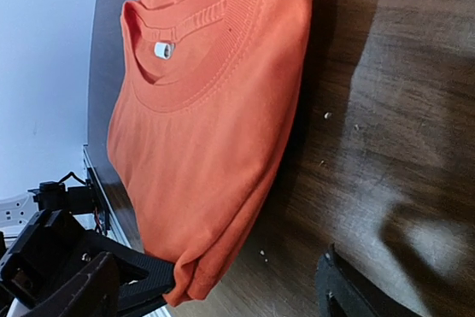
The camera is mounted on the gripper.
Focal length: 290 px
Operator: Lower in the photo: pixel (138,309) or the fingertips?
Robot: pixel (138,309)
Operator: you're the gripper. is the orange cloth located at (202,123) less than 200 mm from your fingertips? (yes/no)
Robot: yes
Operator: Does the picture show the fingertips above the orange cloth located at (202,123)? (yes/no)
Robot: no
